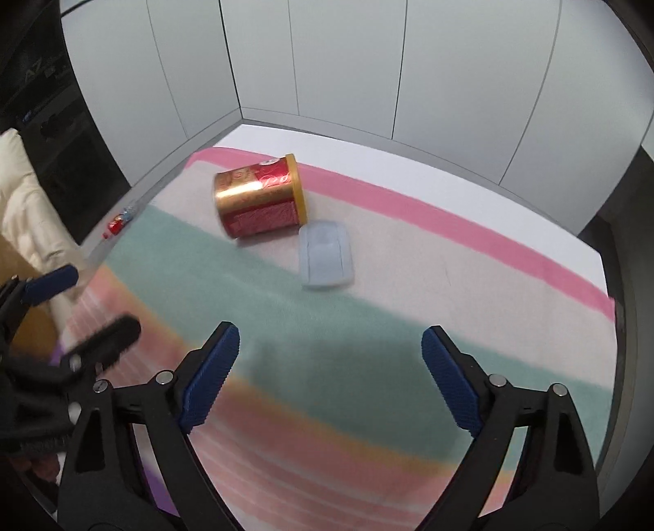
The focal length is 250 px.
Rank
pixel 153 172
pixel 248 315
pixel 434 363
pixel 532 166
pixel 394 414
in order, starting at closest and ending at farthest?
pixel 434 363 < pixel 394 414 < pixel 248 315 < pixel 532 166 < pixel 153 172

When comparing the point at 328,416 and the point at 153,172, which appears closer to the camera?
the point at 328,416

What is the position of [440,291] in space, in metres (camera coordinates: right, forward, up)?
(0.081, 0.168, -0.025)

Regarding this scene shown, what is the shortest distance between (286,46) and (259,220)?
3.446 ft

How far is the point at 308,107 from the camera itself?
994 millimetres

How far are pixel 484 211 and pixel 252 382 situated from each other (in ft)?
0.80

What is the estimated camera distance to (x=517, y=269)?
173 millimetres

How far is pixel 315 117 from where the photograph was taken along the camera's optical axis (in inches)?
40.15

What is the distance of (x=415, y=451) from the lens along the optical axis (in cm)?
11.0

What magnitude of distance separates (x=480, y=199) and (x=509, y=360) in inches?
6.29

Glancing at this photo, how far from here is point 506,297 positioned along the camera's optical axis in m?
0.16

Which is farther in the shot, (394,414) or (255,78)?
(255,78)

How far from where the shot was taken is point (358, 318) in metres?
0.16

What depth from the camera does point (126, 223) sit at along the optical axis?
2.693ft

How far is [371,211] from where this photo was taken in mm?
209

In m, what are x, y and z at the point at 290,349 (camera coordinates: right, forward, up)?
(-0.024, 0.150, -0.058)

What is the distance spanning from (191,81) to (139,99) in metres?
0.28
